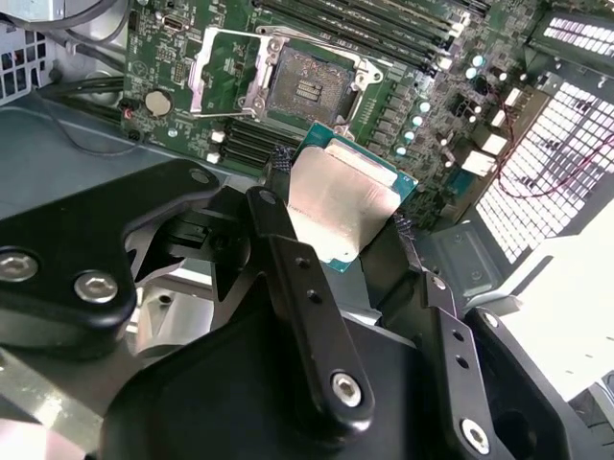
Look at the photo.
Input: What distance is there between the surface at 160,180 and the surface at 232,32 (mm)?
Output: Between the surface at 160,180 and the surface at 232,32, the distance is 229 millimetres.
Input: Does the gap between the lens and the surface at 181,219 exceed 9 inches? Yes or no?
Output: No.
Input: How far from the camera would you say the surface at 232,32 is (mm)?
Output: The surface at 232,32 appears at a camera distance of 280 millimetres.
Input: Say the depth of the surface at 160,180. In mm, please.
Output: The z-distance from the camera to the surface at 160,180 is 95 millimetres.
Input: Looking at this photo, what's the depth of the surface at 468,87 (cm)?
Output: The surface at 468,87 is at a depth of 30.1 centimetres.
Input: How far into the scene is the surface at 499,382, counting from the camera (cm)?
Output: From the lens, the surface at 499,382 is about 9.8 centimetres away.
